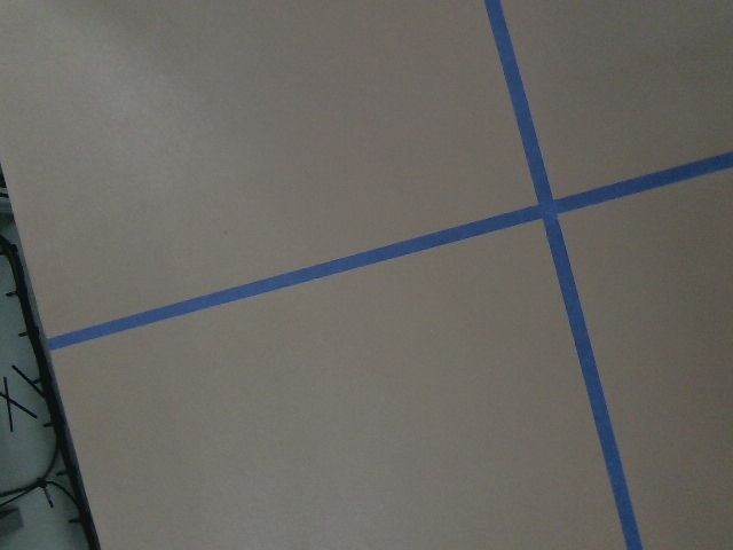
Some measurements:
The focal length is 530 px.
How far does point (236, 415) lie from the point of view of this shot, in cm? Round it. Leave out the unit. 39
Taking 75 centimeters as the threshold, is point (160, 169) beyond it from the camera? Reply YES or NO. NO.
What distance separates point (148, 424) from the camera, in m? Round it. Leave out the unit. 0.40
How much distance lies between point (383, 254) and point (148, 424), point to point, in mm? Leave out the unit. 220
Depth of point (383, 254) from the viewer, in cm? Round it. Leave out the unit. 37
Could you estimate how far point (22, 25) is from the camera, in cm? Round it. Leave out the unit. 40
